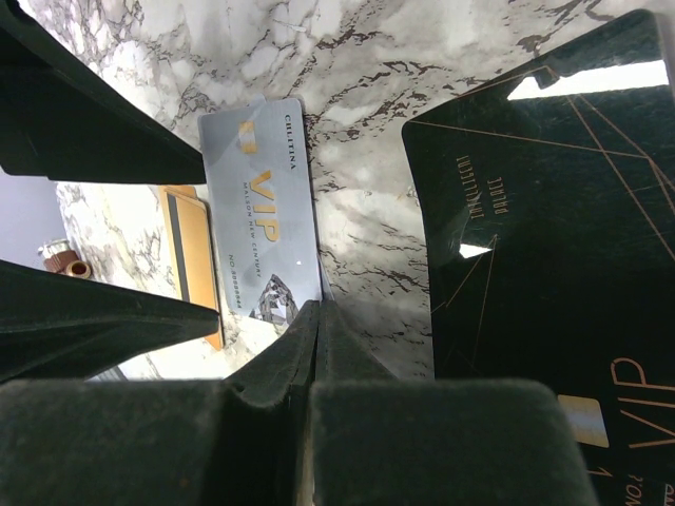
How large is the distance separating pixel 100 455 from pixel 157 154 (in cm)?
15.5

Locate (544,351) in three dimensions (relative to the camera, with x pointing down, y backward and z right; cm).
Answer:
(2.1, -9.1, 4.5)

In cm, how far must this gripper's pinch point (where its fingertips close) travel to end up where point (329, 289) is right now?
0.8

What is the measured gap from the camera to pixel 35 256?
1.986 ft

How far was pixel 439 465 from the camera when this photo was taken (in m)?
0.030

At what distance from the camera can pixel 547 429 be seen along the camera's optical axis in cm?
3.1

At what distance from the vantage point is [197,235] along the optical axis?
223 millimetres

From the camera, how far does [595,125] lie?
0.242ft

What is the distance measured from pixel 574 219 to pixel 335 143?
0.242ft

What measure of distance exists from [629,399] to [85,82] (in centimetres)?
17.6

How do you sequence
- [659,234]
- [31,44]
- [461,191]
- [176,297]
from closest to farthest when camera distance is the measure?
[659,234], [461,191], [31,44], [176,297]

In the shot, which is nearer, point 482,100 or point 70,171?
point 482,100

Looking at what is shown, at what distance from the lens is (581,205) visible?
3.08 inches

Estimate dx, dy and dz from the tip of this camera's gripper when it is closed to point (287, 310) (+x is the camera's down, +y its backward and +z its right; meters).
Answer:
(0.003, -0.019, -0.015)

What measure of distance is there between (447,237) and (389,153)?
29 millimetres

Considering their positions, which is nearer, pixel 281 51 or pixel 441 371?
pixel 441 371

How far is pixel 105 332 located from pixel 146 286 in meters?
0.229

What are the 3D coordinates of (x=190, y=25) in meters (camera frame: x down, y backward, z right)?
(-0.100, -0.179, -0.065)

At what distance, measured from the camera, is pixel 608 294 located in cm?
7.9

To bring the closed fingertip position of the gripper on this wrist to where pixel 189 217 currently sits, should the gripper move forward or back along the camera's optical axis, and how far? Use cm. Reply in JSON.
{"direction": "forward", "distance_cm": 7.6}

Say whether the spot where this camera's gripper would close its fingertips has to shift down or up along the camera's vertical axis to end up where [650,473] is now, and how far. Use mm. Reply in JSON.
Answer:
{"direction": "down", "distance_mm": 24}

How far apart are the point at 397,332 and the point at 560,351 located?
51 millimetres

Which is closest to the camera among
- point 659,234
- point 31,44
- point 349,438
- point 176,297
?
point 349,438

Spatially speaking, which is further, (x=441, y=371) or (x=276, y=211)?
(x=276, y=211)

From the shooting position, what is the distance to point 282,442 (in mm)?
51

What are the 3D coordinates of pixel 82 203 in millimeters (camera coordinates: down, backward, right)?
(-55, -440, -277)

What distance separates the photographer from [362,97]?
4.62 inches
